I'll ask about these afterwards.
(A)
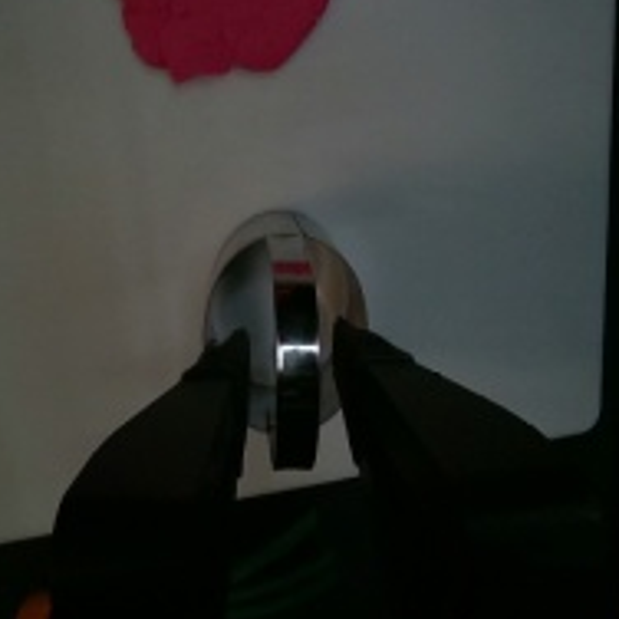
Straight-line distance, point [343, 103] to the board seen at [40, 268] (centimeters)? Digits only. 12.6
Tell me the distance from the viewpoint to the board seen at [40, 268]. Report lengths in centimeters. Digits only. 19.1
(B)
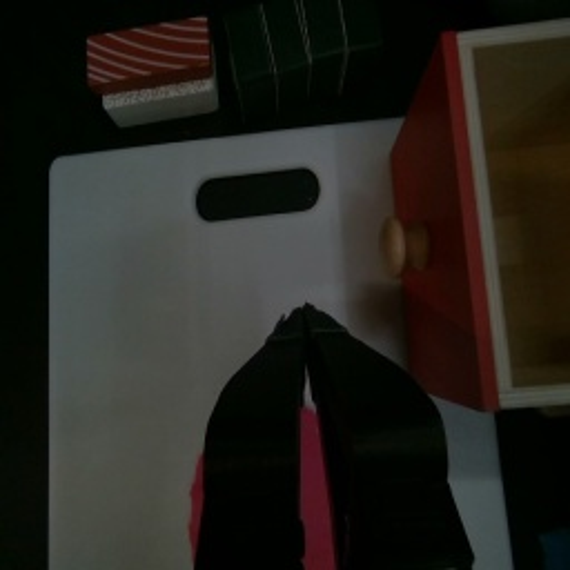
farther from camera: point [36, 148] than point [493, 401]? Yes
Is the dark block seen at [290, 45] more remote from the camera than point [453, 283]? Yes
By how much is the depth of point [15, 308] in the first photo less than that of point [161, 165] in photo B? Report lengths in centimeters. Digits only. 4.9
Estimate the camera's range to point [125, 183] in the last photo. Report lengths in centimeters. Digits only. 24.1
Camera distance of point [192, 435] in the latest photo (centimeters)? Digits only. 22.2
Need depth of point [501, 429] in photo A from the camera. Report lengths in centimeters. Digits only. 8.9
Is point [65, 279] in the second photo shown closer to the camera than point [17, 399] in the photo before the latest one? No
